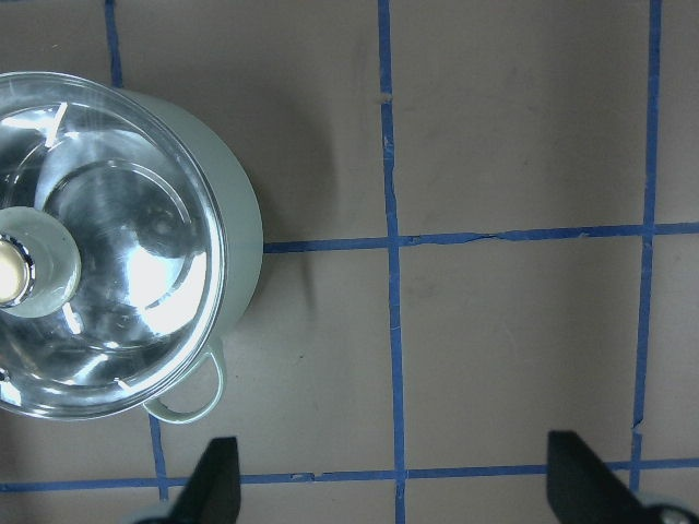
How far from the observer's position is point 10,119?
1.176ft

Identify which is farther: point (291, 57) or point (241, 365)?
point (241, 365)

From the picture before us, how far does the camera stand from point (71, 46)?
1.488 feet

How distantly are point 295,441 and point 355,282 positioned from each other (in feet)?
0.57

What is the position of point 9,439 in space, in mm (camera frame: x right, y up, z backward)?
(-352, -182, -519)

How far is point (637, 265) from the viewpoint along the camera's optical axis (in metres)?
0.47

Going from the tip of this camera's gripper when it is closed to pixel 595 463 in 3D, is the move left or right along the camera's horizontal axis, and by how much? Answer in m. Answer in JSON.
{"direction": "right", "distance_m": 0.048}

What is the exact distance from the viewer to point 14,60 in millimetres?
457

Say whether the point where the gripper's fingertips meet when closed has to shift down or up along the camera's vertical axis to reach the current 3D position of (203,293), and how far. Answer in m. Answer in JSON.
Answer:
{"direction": "up", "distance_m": 0.036}

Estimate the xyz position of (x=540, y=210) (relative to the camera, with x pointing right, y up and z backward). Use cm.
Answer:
(17.3, 4.8, -46.6)

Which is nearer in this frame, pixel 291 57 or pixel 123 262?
pixel 123 262

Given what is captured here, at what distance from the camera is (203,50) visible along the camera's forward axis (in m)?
0.45

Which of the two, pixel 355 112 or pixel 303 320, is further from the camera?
pixel 303 320

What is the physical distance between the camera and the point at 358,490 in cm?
51.7

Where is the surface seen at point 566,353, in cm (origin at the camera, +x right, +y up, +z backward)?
(20.6, -8.8, -48.8)

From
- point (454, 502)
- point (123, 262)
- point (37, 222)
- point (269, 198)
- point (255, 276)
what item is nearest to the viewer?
point (37, 222)

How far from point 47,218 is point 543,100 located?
0.40 m

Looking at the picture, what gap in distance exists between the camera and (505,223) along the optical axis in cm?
46.9

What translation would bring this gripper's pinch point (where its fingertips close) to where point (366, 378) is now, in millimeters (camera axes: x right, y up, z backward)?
(3, -56, -337)

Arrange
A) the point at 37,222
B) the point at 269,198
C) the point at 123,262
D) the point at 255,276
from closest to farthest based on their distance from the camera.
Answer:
1. the point at 37,222
2. the point at 123,262
3. the point at 255,276
4. the point at 269,198

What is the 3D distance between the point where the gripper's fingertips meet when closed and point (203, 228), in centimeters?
23.6

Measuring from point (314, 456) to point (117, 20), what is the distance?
45.0cm

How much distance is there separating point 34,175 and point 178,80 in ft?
0.48

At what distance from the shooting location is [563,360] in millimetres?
490

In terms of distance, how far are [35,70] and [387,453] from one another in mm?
491

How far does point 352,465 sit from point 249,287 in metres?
0.22

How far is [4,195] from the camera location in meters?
0.41
